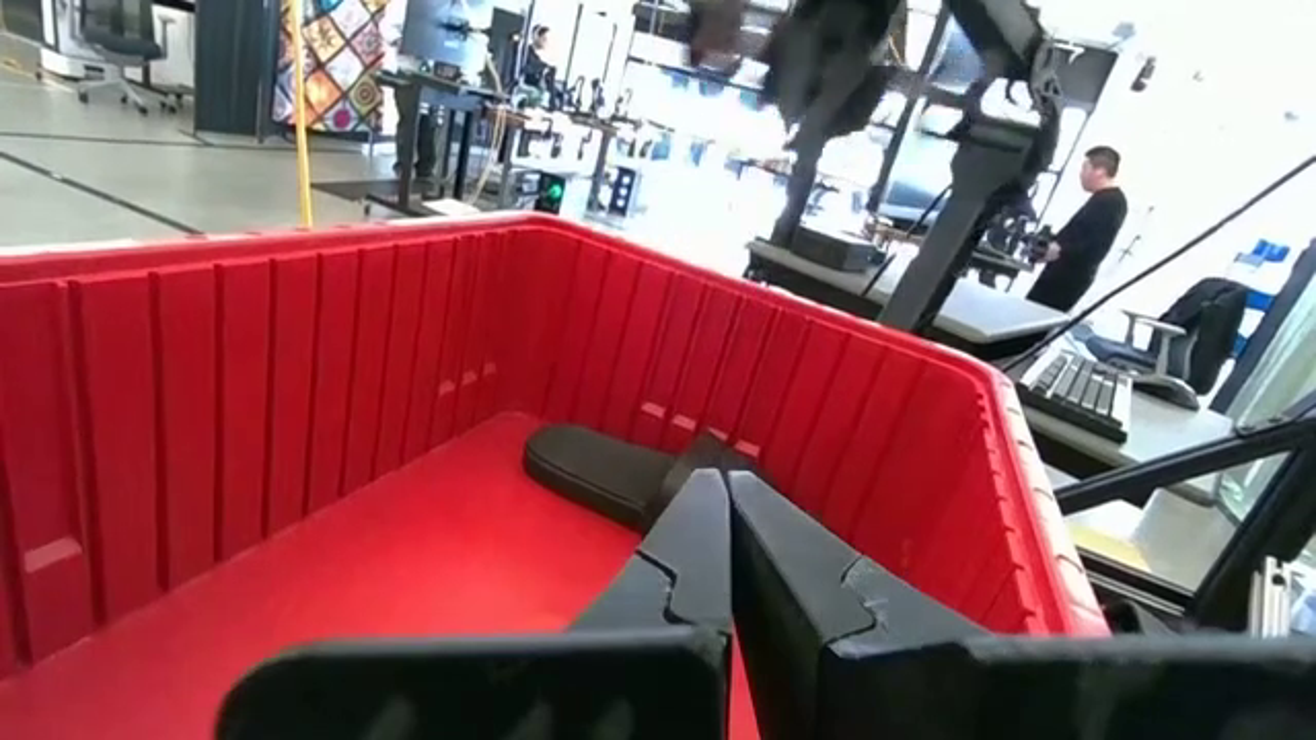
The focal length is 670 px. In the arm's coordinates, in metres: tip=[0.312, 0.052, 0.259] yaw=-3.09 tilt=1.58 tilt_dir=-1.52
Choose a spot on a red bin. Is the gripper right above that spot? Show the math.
Red bin: at (280, 391)
Where the gripper would land: below the image
Error right in the image ≈ -0.197 m
Error up in the image ≈ 0.251 m
Image right, in the arm's axes = (cos(yaw), sin(yaw)) = (cos(-3.09), sin(-3.09)) = (-0.999, -0.052)
Image up, in the arm's axes = (-sin(yaw), cos(yaw)) = (0.052, -0.999)
Move = error right × image right + error up × image up = -0.197 × (-0.999, -0.052) + 0.251 × (0.052, -0.999) = (0.210, -0.241) m
New position = tip + move = (0.312, 0.052) + (0.210, -0.241) = (0.522, -0.189) m
Length of the move = √(0.210² + (-0.241)²) = 0.320 m
Lined up (within 0.02 m)? 0.320 ≥ 0.02, so no
